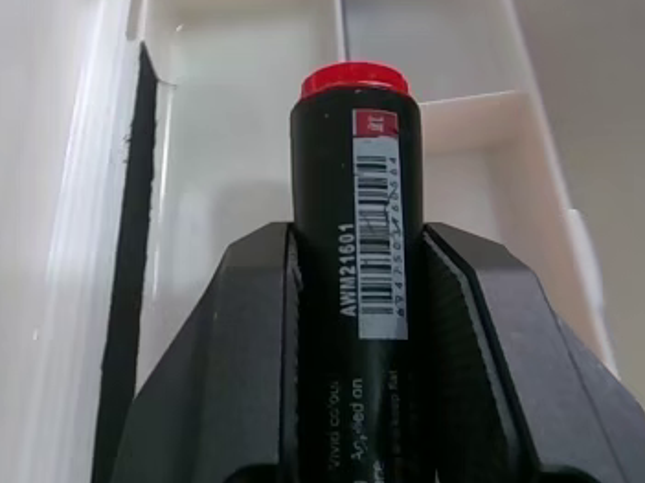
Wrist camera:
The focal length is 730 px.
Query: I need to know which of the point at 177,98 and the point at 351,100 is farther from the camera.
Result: the point at 177,98
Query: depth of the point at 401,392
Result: 0.083 m
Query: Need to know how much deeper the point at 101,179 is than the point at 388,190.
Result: 0.054 m
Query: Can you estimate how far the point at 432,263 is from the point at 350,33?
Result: 0.103 m
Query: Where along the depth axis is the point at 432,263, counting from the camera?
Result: 0.089 m
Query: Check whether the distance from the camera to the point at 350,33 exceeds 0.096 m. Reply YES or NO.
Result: YES
